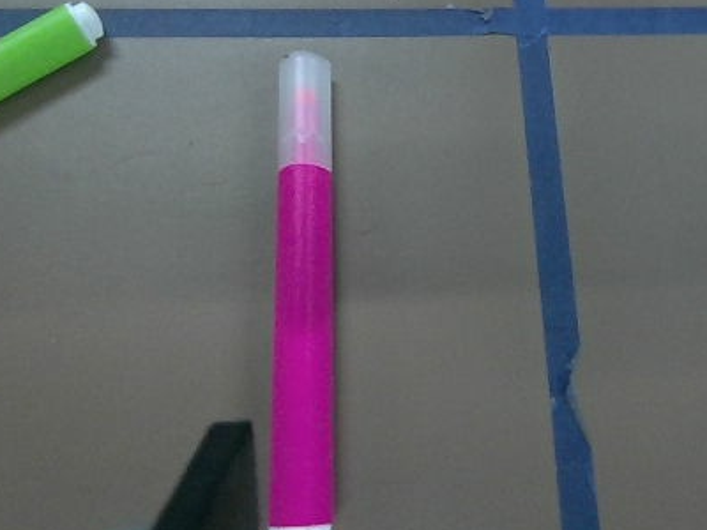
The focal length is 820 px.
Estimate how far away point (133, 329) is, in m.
0.23
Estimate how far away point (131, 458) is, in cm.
21.5
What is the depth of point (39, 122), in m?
0.25
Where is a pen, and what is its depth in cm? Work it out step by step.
Location: (304, 264)
Endpoints: (276, 303), (333, 303)
Size in pixels = 333 − 276 = 57 px
Actual size ≈ 1.5 cm
Depth = focal length × actual size ÷ size in pixels = 820 × 1.5 ÷ 57 = 21.6 cm
